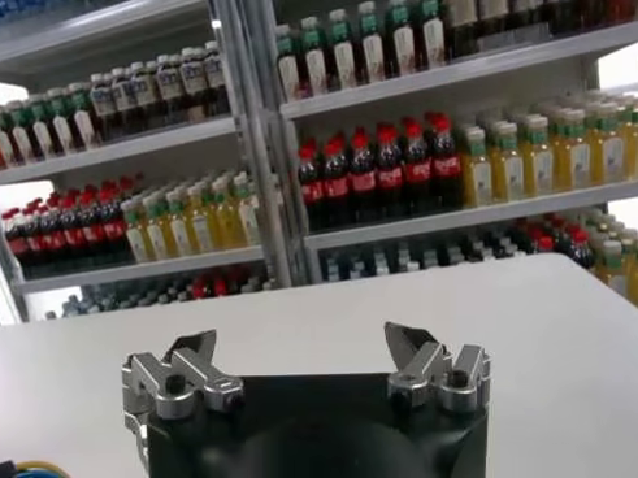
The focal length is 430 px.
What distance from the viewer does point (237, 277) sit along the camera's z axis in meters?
1.354

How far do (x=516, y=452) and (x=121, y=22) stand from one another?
1292 millimetres

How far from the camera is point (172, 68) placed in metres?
1.153

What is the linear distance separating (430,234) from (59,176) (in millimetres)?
1358

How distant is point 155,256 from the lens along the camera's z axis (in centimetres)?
126.7

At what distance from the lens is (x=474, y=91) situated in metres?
1.335

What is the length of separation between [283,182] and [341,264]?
346 mm

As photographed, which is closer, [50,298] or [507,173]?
[507,173]

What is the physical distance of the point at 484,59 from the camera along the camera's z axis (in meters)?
1.016

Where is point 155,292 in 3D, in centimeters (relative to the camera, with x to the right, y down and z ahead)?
(-55.5, 18.3, 142.2)

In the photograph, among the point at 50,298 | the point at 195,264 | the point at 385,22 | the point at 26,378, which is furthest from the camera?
the point at 50,298

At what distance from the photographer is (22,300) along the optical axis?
2073 mm

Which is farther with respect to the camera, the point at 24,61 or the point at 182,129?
the point at 24,61

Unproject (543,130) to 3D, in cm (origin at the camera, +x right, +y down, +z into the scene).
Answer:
(53.4, -25.8, 106.1)

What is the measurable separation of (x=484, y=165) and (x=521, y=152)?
0.094 metres

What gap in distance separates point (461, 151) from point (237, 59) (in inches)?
24.11

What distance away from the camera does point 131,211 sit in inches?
48.59

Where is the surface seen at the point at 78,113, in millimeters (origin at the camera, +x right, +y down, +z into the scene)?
(-696, -362, 1202)

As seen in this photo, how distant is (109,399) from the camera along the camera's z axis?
0.452 m

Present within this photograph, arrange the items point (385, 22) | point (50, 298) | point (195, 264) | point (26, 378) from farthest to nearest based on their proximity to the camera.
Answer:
point (50, 298) > point (195, 264) > point (385, 22) > point (26, 378)

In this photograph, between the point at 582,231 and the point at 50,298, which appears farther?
the point at 50,298

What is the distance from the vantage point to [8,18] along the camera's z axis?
1.203 m

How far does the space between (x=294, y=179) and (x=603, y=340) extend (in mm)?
890
